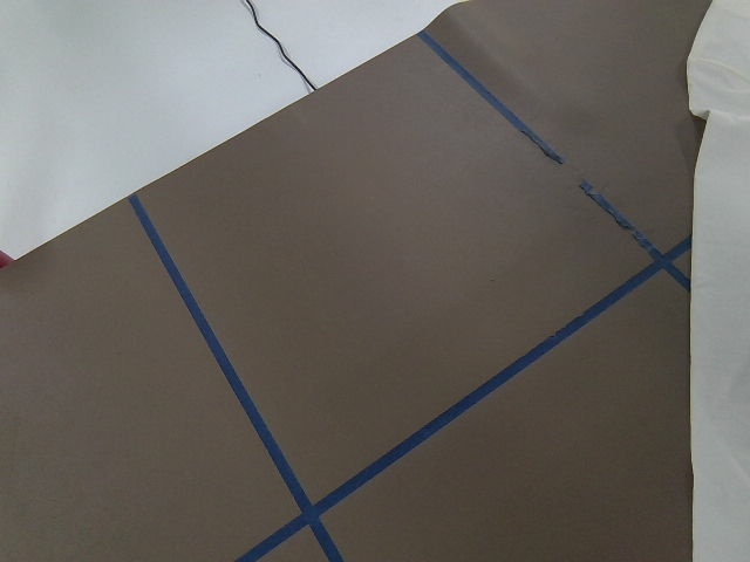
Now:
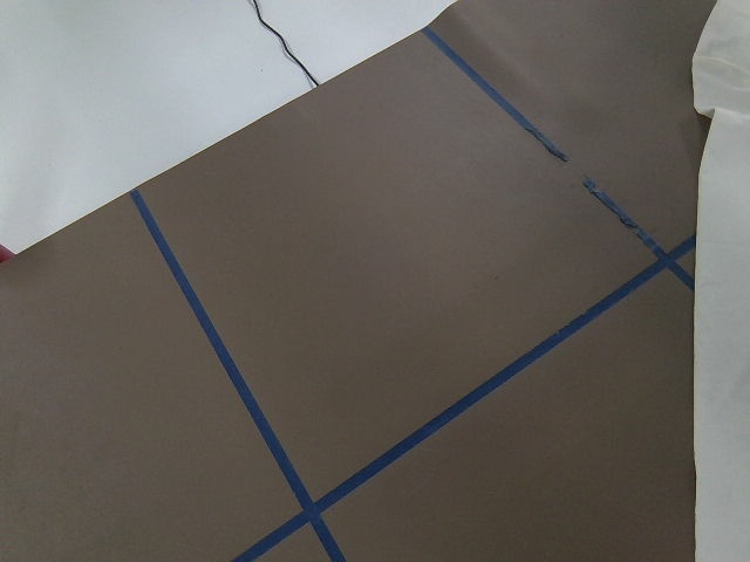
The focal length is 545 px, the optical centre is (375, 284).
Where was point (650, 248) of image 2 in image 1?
[647, 250]
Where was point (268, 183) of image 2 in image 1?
[266, 187]
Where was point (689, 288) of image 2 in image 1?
[685, 289]
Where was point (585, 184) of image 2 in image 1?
[581, 186]
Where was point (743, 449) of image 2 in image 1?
[740, 449]
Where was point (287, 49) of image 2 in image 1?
[284, 53]
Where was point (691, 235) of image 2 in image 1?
[687, 236]
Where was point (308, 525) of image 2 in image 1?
[307, 527]
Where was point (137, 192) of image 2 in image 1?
[136, 197]
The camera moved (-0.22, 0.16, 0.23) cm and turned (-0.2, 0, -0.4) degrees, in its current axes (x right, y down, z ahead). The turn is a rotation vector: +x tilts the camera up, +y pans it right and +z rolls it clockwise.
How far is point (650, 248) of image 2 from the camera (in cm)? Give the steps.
Same point in image 1: (647, 250)
Lens distortion: small
With the camera's turn undone = (647, 250) rotated by (0.2, 0, 0.4) degrees = (647, 250)
Disparity in x = 647 − 650 = -3 px, too small to triangulate
Estimated depth ≈ 52.7 cm
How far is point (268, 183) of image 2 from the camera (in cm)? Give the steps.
Same point in image 1: (266, 187)
Lens distortion: small
With the camera's turn undone = (266, 187) rotated by (0.2, 0, 0.4) degrees = (267, 184)
Disparity in x = 267 − 268 = -1 px, too small to triangulate
Estimated depth ≈ 59.9 cm
